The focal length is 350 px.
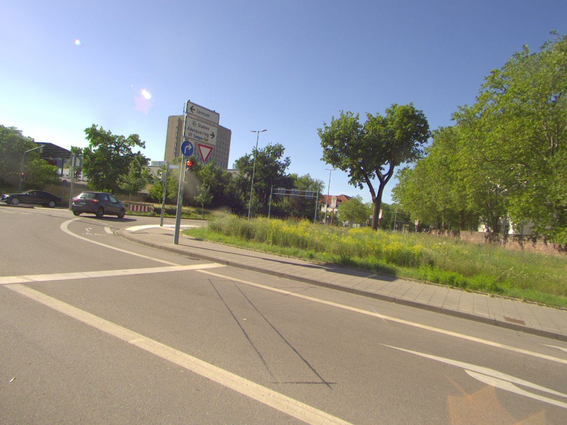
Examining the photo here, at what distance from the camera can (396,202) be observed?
219ft

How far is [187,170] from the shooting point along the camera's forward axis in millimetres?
69177

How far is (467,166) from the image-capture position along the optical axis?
36.0 metres

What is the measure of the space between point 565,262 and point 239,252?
1610 cm

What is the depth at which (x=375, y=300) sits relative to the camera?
27.2ft

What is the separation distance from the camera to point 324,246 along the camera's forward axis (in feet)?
47.8

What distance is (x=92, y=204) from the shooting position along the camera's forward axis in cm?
1972

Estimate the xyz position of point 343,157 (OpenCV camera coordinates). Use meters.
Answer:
(4.80, -4.30, 28.88)

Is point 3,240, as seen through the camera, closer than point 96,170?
Yes

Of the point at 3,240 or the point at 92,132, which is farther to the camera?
the point at 92,132

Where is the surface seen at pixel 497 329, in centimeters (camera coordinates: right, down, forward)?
(423, 224, 715)

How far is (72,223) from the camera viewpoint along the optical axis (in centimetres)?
1666

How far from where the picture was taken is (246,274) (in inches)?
375

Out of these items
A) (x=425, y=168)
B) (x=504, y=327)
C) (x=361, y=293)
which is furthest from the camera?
(x=425, y=168)

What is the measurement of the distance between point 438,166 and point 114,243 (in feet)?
122

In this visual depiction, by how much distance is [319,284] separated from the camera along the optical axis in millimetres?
9321

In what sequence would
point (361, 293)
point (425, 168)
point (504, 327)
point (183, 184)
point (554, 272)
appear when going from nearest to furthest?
point (504, 327)
point (361, 293)
point (554, 272)
point (425, 168)
point (183, 184)

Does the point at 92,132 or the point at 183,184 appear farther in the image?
the point at 183,184

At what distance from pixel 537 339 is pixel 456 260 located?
6.15 metres

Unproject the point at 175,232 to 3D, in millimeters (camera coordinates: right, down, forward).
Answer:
(-5597, 996, 17829)

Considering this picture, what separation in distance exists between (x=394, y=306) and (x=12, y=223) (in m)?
14.7

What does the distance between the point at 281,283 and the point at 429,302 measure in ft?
11.6

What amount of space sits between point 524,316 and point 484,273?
380 centimetres
